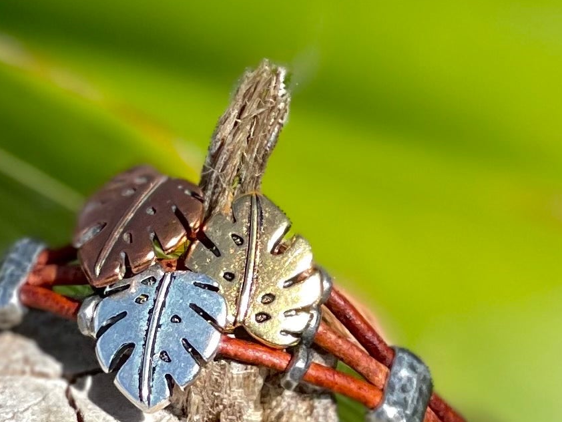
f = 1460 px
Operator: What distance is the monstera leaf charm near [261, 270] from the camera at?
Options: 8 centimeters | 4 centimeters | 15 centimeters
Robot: 15 centimeters
